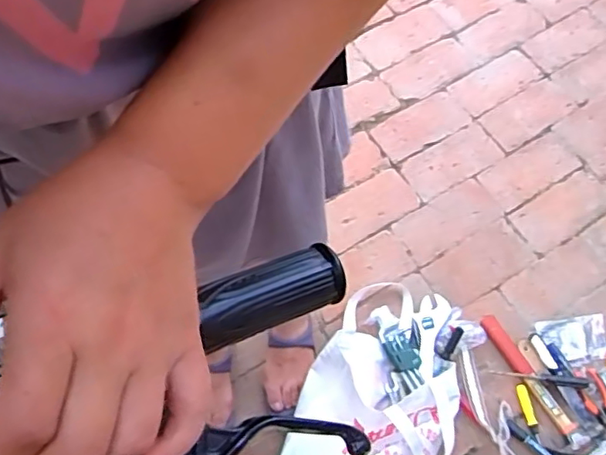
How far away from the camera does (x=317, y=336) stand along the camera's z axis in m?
1.210

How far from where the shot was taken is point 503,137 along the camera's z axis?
1.463 m

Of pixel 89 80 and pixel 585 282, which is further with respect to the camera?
pixel 585 282

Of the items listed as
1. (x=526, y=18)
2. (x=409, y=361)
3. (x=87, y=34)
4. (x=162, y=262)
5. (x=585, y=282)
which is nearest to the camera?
(x=87, y=34)

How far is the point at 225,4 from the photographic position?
0.254m

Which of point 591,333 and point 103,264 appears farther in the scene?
point 591,333

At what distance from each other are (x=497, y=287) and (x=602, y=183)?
1.263 ft

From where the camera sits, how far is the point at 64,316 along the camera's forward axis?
0.212m

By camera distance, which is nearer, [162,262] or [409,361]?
[162,262]

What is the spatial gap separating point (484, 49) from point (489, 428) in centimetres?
101.6

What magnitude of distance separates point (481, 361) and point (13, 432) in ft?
3.571

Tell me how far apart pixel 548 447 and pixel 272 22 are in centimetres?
109.7

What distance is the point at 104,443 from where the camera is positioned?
221 mm

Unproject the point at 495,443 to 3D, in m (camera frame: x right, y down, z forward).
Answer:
(0.364, 0.408, 1.089)

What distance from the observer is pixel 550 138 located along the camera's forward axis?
1.447 m

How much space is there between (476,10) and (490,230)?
730mm

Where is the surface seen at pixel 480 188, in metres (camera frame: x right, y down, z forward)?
(0.416, -0.092, 1.373)

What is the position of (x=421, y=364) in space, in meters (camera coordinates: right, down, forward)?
(0.231, 0.265, 1.132)

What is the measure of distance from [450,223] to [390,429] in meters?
0.527

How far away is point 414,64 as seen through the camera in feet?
5.181

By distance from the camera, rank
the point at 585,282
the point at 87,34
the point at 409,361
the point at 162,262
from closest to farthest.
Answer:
1. the point at 87,34
2. the point at 162,262
3. the point at 409,361
4. the point at 585,282

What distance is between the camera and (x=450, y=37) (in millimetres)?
1639

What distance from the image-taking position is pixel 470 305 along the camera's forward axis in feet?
4.039
